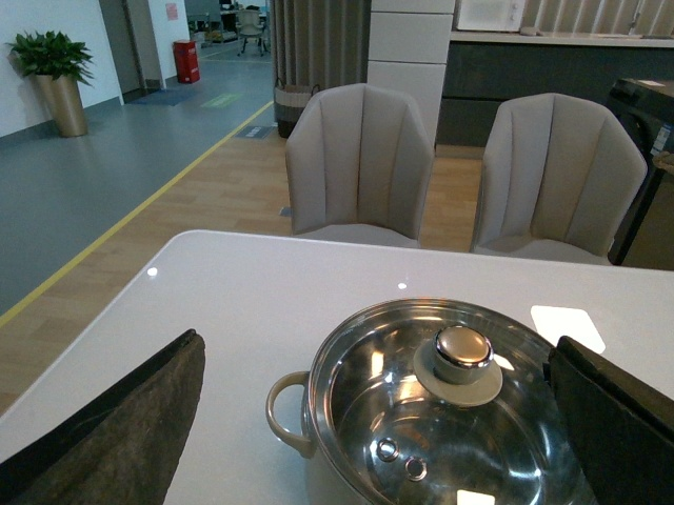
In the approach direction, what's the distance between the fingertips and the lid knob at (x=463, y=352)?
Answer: about 15.7 cm
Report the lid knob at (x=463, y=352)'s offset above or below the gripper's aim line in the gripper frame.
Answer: down: 14.7 cm
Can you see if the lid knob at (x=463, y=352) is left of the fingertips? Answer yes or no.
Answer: no
